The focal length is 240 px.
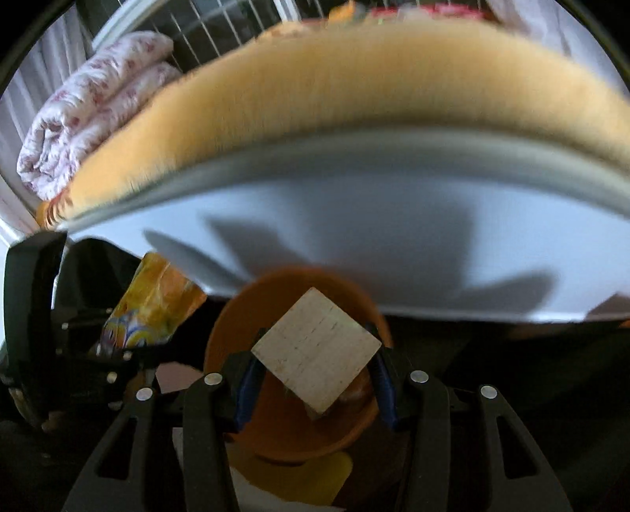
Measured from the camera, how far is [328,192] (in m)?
0.20

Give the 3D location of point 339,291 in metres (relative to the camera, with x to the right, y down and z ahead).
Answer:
(0.028, 0.023, 0.304)

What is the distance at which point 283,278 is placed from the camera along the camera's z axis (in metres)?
0.32

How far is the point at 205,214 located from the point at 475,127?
284 millimetres

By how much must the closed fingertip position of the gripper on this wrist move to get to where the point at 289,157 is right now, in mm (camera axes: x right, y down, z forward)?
(-19, -111, 14)

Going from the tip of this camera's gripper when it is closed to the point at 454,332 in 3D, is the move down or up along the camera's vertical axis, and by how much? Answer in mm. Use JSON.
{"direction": "down", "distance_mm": 80}

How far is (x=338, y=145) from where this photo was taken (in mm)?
129

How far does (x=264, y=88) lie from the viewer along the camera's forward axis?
105mm

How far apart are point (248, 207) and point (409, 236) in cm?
17.3

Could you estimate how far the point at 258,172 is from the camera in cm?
16.1

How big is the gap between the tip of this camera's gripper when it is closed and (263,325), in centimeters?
26.7

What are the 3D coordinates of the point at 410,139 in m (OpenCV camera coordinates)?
(0.052, -0.075, 0.114)

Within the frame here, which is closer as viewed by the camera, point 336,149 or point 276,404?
point 336,149

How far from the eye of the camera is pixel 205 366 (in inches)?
10.87

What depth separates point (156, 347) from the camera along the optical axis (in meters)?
0.15

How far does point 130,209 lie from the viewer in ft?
0.80

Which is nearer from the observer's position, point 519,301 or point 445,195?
point 445,195

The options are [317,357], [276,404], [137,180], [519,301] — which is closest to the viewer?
[317,357]

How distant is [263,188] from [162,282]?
12.3cm

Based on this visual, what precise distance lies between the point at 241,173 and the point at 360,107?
101mm

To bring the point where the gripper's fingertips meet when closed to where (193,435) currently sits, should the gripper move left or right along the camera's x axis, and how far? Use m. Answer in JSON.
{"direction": "left", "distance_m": 0.035}

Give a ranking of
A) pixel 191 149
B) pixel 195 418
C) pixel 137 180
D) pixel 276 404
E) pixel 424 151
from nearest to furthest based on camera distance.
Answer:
pixel 195 418 → pixel 424 151 → pixel 191 149 → pixel 137 180 → pixel 276 404

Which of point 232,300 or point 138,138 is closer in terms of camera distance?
point 138,138

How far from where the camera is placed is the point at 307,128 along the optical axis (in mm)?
120

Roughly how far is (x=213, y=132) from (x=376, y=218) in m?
0.16

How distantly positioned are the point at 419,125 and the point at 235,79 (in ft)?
0.37

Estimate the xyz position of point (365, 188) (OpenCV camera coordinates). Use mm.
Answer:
(40, -70, 192)
